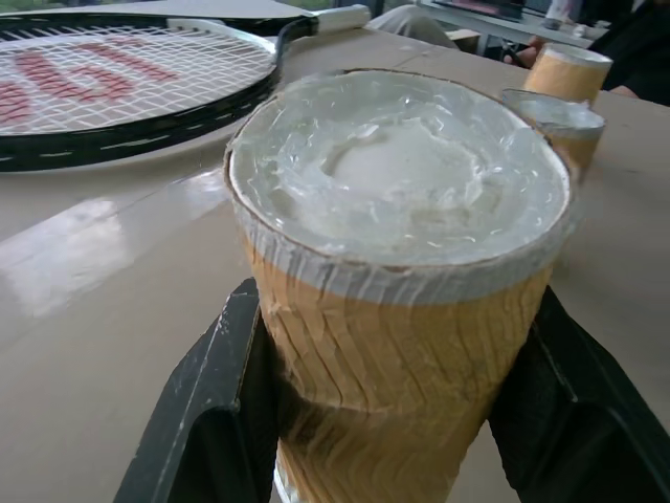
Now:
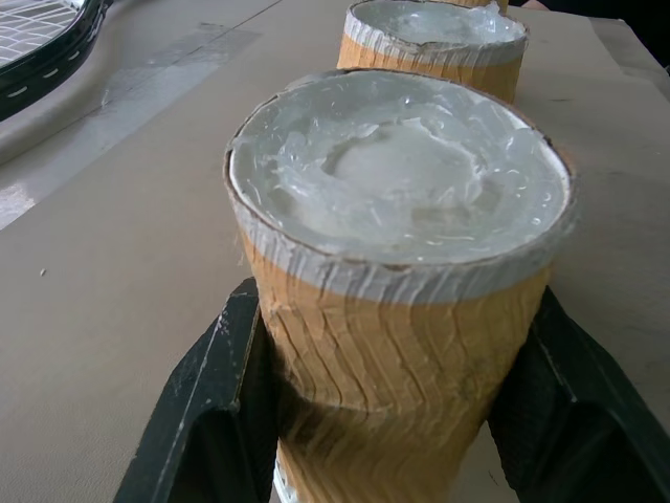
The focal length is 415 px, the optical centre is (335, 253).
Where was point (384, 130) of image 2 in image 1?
moved
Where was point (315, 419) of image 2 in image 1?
on the gripper
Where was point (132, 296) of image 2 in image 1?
hidden
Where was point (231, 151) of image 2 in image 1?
on the gripper
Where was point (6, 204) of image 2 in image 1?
hidden
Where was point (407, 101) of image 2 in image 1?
moved
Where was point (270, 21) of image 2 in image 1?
hidden
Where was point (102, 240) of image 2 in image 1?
hidden
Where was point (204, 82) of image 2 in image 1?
hidden
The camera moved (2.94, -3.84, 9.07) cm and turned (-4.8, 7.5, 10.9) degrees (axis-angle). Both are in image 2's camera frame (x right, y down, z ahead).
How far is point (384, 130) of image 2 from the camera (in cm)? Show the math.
Match in image 1: it moved, so can't triangulate
Estimated depth ≈ 7.4 cm
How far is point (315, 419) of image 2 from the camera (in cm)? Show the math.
Match in image 1: it moves with the camera, so can't triangulate
Estimated depth ≈ 6.5 cm
